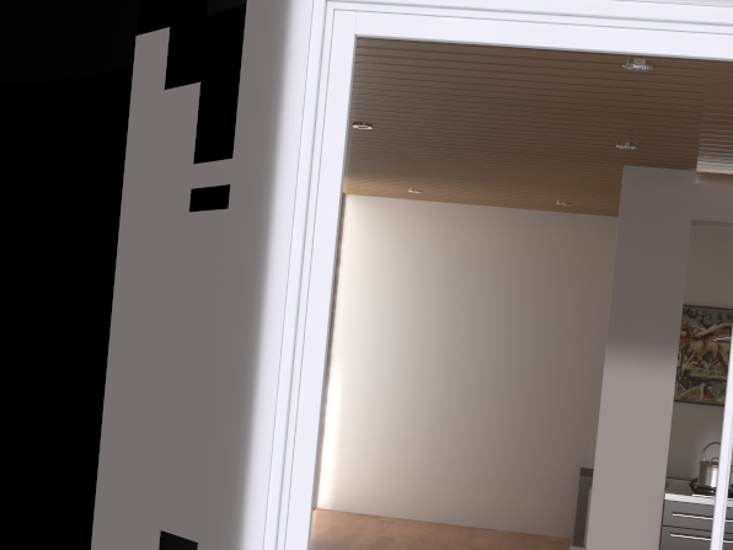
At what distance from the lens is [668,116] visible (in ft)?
14.9

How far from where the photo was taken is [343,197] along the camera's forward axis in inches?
371

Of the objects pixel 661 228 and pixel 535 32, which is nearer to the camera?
pixel 535 32

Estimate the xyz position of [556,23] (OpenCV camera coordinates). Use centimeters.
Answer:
(48, -63, 276)

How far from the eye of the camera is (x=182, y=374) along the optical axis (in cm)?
289

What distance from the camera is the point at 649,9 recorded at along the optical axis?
268 cm

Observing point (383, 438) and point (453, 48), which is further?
point (383, 438)

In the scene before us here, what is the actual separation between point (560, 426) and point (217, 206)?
21.4 feet

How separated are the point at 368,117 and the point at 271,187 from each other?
2632mm

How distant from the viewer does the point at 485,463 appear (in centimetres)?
906

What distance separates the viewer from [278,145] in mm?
2865

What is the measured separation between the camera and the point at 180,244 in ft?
9.54

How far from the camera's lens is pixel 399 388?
924 centimetres

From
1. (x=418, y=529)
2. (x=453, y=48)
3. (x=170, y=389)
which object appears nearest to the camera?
(x=170, y=389)

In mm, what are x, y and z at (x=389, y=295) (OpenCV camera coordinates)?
(195, 179, 9293)

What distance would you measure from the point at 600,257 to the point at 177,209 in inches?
255

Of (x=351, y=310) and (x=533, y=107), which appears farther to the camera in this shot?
(x=351, y=310)

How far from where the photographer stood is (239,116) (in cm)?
289

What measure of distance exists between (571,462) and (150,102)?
668cm

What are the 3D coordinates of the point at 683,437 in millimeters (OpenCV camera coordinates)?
(2597, 1330, 8720)

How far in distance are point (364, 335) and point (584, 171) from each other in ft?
10.9

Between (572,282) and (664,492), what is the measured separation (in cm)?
330

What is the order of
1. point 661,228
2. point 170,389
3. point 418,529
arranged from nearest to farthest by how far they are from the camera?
1. point 170,389
2. point 661,228
3. point 418,529
